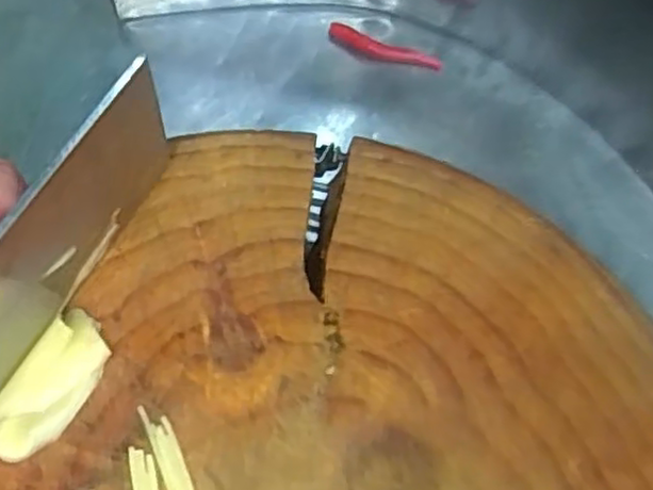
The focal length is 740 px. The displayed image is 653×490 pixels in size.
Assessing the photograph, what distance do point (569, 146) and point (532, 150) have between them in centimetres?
2.5

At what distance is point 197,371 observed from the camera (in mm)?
312

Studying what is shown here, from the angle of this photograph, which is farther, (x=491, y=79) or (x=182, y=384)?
(x=491, y=79)

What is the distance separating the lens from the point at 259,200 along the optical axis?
33.3 centimetres

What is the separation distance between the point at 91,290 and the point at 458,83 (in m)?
0.28

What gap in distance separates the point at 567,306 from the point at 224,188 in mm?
155

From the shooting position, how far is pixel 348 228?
330 millimetres

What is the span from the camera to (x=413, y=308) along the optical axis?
1.052 ft

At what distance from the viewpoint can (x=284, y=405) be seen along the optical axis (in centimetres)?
31.0

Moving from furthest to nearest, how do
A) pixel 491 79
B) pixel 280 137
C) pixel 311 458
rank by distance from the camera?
pixel 491 79 > pixel 280 137 > pixel 311 458

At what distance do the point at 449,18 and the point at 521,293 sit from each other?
9.90 inches

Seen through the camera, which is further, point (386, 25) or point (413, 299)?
point (386, 25)

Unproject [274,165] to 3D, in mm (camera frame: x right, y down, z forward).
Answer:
(-24, -37, 337)

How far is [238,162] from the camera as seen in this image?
337 millimetres

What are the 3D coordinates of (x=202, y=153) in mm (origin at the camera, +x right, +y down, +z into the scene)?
(-57, -42, 339)

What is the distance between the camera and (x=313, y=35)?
19.76 inches

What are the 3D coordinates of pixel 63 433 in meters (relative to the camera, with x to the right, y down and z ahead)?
(-0.107, 0.076, 0.304)

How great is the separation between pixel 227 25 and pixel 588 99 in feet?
0.81

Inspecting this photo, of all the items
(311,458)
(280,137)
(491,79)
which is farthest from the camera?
(491,79)

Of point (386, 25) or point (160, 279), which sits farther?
point (386, 25)

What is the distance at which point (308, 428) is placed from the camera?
308mm

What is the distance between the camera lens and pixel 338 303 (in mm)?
323

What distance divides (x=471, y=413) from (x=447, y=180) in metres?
0.10
